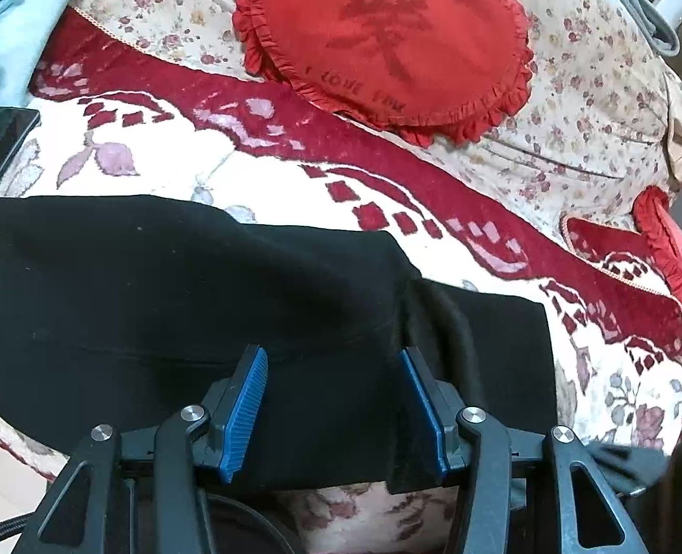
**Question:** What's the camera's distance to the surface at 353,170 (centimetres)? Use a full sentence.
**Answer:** The distance between the camera and the surface at 353,170 comes out to 26.3 cm.

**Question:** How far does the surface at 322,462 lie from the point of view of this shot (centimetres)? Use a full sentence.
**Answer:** In camera coordinates, the surface at 322,462 has a depth of 13.4 cm.

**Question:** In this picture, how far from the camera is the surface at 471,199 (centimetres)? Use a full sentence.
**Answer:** The camera sees the surface at 471,199 at a depth of 33.3 cm.

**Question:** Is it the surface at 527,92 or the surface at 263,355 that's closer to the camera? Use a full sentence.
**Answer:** Depth-wise, of the surface at 527,92 and the surface at 263,355, the nearer is the surface at 263,355.

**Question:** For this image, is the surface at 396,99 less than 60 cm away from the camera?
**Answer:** Yes

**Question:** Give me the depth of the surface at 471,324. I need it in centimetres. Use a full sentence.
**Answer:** The camera is separated from the surface at 471,324 by 18.5 cm.

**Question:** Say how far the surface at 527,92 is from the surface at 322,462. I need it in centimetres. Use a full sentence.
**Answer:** A string stretched from the surface at 527,92 to the surface at 322,462 would measure 53.1 cm.

